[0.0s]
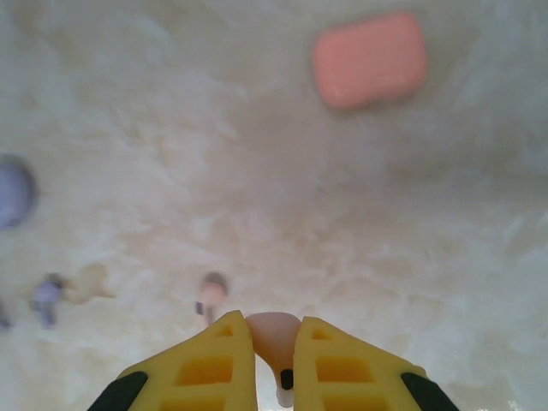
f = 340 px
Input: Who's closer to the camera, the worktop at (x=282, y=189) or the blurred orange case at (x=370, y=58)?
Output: blurred orange case
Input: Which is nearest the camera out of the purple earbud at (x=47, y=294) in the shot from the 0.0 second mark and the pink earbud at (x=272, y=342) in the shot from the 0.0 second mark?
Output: pink earbud
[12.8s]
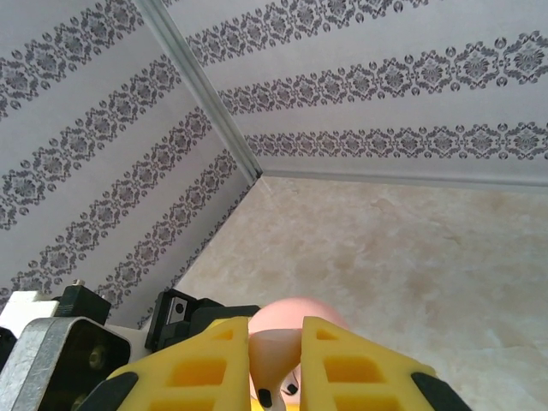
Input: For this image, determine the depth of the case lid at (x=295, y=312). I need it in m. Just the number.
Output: 0.14
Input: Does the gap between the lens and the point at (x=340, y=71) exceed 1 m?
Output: nope
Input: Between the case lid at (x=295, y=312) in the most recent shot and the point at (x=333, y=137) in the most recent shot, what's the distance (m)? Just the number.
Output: 0.63
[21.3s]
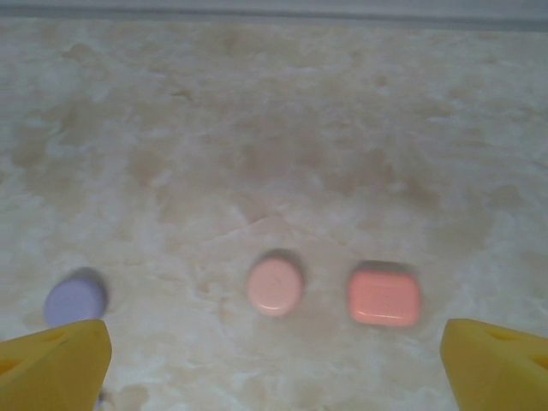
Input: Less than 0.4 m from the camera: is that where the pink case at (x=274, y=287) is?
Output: yep
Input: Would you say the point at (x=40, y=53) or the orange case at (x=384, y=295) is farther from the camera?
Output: point at (x=40, y=53)
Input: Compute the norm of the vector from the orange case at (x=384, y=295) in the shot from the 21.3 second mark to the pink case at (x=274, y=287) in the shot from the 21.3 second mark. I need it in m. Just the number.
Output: 0.09
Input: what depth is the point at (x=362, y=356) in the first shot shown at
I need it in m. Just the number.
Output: 0.07
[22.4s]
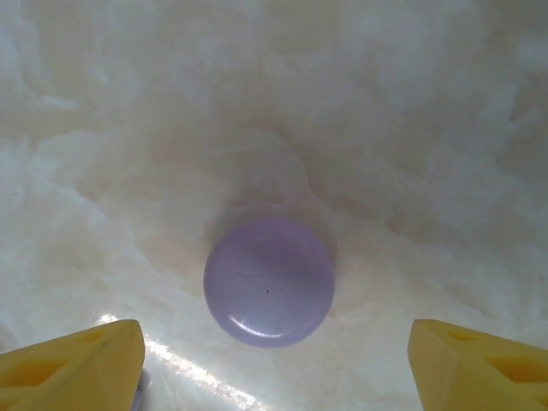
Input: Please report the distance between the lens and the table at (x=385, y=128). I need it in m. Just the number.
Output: 0.13
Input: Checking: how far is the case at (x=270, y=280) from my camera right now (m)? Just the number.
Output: 0.12
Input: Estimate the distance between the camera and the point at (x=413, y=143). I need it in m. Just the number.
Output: 0.13
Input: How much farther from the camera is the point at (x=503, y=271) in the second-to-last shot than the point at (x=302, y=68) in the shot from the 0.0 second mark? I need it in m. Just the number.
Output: 0.09
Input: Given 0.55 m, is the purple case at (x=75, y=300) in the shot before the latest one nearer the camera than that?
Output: yep
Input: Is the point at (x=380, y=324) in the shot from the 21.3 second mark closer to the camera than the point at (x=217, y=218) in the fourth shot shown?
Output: nope
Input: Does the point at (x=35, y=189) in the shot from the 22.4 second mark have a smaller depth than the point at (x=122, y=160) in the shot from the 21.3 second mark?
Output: yep
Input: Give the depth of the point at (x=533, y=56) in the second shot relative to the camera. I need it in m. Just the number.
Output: 0.43
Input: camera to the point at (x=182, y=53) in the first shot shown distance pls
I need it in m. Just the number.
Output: 0.23
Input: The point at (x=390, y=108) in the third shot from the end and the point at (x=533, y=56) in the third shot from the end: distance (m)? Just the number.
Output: 0.21
